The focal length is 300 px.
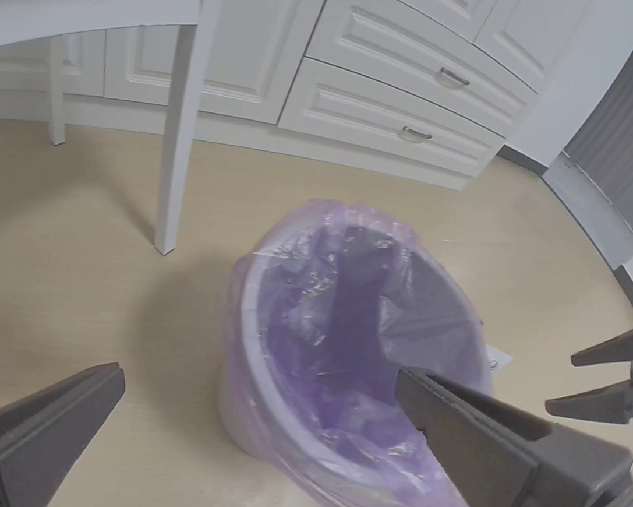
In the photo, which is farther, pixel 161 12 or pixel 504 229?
pixel 504 229

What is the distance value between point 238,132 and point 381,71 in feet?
1.219

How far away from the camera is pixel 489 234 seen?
40.00 inches

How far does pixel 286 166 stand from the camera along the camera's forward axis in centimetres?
74.1

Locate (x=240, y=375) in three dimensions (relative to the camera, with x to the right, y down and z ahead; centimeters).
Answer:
(-4.4, 7.6, 17.8)

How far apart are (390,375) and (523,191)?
1.823m

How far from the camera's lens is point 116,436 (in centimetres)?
27.3

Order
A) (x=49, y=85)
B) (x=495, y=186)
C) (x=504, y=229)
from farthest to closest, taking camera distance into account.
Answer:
(x=495, y=186) → (x=504, y=229) → (x=49, y=85)

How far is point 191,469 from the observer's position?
0.294 metres

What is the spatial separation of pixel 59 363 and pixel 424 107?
3.049 feet

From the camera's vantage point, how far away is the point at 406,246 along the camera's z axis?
312 millimetres

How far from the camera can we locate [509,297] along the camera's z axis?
822 mm

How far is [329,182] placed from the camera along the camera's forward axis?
30.61 inches

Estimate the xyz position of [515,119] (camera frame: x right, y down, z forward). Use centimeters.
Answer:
(67.5, -41.4, 86.9)

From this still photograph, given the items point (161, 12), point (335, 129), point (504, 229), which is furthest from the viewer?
point (504, 229)

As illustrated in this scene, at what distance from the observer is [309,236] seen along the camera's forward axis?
261 mm

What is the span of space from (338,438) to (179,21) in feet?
1.057

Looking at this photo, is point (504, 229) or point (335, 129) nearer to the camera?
point (335, 129)

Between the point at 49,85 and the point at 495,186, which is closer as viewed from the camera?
the point at 49,85

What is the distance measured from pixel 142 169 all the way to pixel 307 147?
424 mm

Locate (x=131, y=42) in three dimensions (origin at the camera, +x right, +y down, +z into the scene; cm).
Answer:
(-33.6, -40.0, 41.6)

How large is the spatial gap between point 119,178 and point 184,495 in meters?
0.535

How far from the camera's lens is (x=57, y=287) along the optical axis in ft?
1.074
